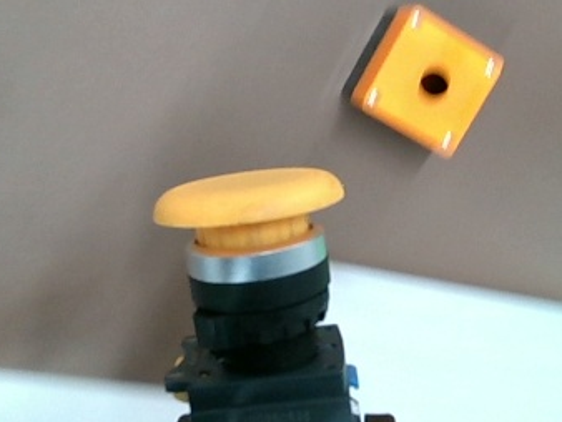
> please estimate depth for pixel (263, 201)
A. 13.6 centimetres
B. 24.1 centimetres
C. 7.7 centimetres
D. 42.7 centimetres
A
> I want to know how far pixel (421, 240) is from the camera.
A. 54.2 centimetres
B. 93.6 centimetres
A
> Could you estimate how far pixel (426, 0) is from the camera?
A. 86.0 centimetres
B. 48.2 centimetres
B
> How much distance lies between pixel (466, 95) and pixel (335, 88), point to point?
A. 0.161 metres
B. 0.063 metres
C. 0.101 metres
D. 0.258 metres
C
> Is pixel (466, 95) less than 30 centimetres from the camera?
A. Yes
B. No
B
